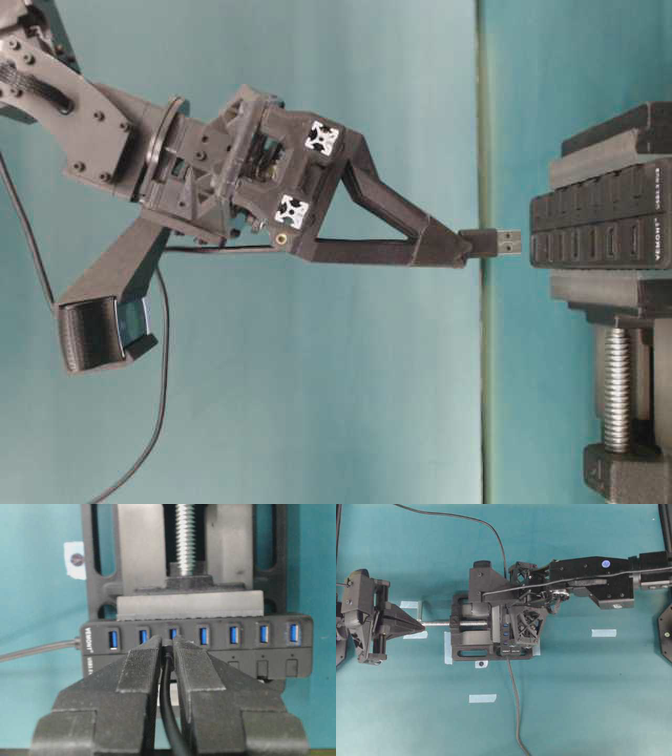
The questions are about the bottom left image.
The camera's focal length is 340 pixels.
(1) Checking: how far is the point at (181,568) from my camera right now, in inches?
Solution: I'd estimate 9.5 in.
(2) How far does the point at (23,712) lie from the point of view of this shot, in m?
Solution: About 0.303 m.
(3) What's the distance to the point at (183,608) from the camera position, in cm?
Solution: I'd say 23.4 cm.
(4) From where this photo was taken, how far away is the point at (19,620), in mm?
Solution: It's 290 mm away.
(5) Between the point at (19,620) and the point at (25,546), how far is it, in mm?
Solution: Estimated: 62 mm.
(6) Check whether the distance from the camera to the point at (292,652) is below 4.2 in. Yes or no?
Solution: No.
